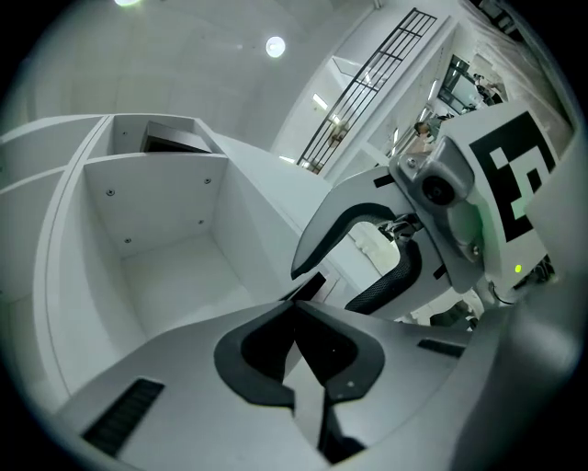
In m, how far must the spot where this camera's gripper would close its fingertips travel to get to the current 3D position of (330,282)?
0.092

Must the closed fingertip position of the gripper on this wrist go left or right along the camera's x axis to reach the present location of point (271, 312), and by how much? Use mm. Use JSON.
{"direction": "left", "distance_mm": 23}

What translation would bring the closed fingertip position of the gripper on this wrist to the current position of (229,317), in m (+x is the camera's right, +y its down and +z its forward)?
(-0.044, -0.006, -0.043)

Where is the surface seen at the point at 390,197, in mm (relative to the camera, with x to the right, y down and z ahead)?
(68, -26, 84)

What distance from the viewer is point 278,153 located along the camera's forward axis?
371.7cm

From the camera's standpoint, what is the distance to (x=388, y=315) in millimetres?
83

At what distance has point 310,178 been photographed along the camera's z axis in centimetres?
149.4

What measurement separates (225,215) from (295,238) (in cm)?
21.8

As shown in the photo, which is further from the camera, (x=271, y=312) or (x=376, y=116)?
(x=376, y=116)

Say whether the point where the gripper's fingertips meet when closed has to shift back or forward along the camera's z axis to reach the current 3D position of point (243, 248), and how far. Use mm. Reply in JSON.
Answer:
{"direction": "forward", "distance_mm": 212}

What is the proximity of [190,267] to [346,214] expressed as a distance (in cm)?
39.9

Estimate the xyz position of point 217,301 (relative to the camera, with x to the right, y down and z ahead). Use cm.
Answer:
(-19.3, 16.9, 30.4)

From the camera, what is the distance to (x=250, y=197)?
0.860 feet

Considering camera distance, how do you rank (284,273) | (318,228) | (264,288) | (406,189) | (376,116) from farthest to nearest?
(376,116) > (264,288) > (284,273) > (318,228) > (406,189)

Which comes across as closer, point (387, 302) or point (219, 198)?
point (387, 302)

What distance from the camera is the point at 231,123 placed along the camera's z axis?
2.559 metres

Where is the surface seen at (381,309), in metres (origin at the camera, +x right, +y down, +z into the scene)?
(0.064, 0.055, 0.085)

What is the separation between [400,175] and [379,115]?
4.500 m

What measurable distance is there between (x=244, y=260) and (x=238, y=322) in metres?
0.286

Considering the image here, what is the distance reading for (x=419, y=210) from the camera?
0.072m

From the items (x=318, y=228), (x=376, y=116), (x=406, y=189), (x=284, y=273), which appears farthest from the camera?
(x=376, y=116)

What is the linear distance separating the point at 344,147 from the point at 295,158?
61.55 inches

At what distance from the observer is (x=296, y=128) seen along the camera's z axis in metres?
3.273

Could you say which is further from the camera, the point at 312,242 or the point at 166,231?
the point at 166,231

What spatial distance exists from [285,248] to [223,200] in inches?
8.39

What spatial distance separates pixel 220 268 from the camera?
367mm

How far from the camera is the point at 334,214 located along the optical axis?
10.3 centimetres
